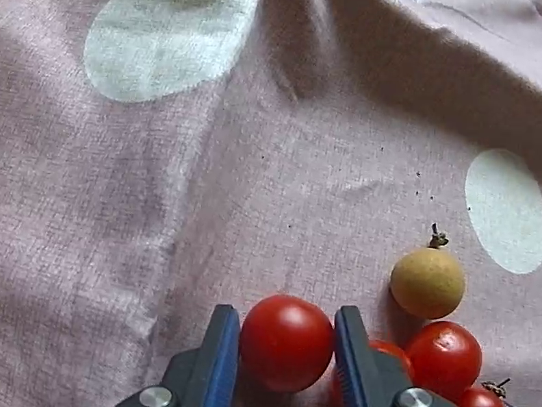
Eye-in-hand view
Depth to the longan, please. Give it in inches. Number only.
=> 5.5
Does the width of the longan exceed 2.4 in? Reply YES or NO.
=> NO
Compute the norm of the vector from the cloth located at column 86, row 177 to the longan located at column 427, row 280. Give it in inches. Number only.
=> 4.5
